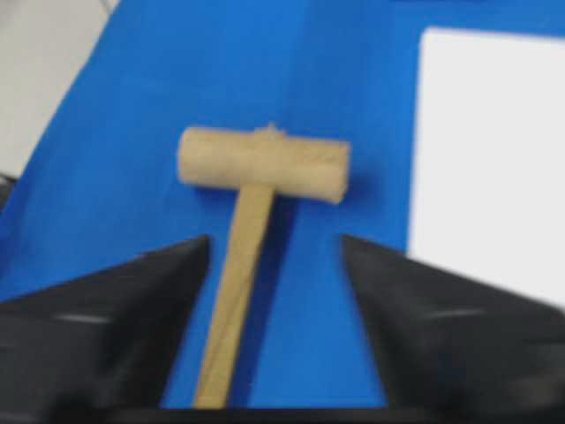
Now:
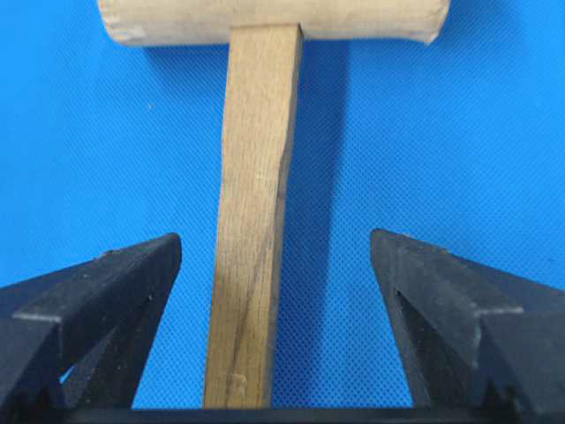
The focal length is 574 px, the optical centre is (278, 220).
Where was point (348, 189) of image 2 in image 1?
[307, 264]
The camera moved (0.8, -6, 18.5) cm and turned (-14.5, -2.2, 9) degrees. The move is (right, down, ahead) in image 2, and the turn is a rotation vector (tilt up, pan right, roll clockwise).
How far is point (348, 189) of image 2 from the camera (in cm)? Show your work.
Match in image 1: (307, 264)
Lens distortion: small
With the camera's turn undone = (307, 264) rotated by (14.5, 2.2, -9) degrees = (325, 111)
Disparity in y = 111 - 189 = -78 px
Pixels from centre = 111 - 220 = -109 px
Depth = (focal length * move down - pixels from centre * move ahead) / disparity = (574 * (-6) - (-109) * 18.5) / (-78) = (-3444 - (-2016.5)) / (-78) = -1427.5 / (-78) = 18.3 cm
